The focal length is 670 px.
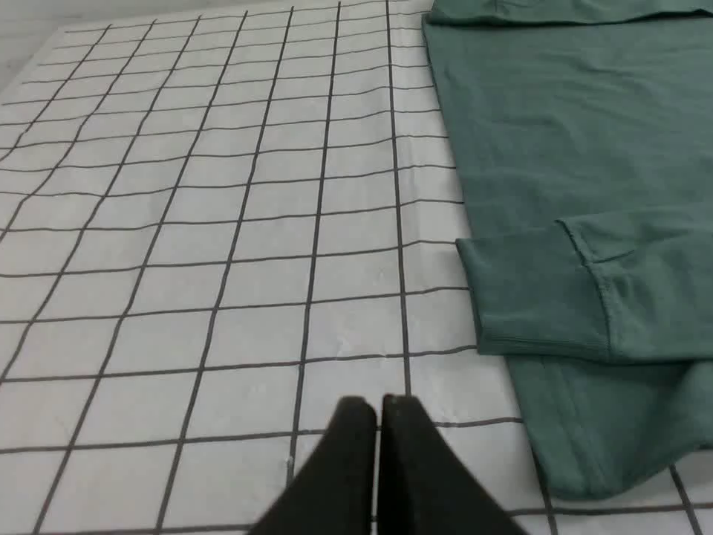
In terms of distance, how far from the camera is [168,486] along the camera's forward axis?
0.861 feet

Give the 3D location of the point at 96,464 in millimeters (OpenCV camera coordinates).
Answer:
(-106, 80, 275)

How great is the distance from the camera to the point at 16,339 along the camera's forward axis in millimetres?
337

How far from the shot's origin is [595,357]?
286mm

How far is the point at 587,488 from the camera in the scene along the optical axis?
0.783ft

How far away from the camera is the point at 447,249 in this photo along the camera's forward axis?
35.9 centimetres

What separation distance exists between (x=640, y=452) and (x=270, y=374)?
0.155 m

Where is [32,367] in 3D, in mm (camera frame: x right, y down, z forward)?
(-154, 47, 321)

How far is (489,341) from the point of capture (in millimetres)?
298

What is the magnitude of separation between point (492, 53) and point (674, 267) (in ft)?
0.917

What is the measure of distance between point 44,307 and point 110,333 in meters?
0.047

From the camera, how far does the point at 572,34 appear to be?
554 millimetres

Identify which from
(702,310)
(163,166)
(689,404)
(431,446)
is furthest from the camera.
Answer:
(163,166)

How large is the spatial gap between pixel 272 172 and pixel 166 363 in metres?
0.170

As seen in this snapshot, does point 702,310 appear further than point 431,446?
Yes

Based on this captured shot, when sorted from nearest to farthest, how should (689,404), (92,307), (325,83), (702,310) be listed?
1. (689,404)
2. (702,310)
3. (92,307)
4. (325,83)

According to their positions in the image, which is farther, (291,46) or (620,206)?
(291,46)

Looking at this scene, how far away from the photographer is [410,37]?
1.945ft

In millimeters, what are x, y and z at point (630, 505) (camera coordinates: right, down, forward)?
(97, 84, 235)

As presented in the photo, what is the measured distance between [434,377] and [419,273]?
71mm

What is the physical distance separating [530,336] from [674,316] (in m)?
0.067

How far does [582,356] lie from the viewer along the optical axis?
0.288 meters

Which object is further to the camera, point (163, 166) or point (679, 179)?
point (163, 166)
